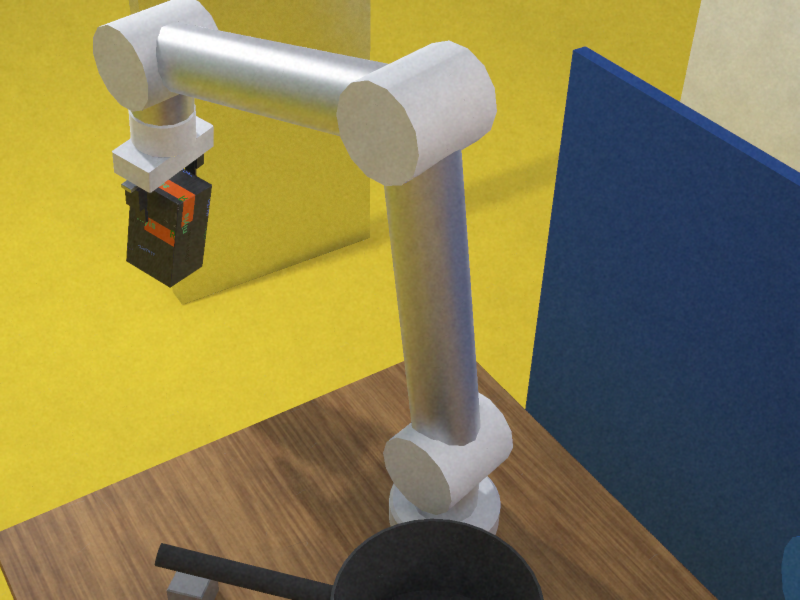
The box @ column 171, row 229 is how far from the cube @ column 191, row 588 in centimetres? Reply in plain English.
It's about 43.6 centimetres.
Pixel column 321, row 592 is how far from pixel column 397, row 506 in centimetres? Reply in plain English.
It's about 20.1 centimetres.
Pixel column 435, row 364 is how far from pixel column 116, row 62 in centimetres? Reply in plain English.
It's about 46.5 centimetres.
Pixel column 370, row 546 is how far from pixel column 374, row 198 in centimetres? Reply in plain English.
It's about 221.4 centimetres.
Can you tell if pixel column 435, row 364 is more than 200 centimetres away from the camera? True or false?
false
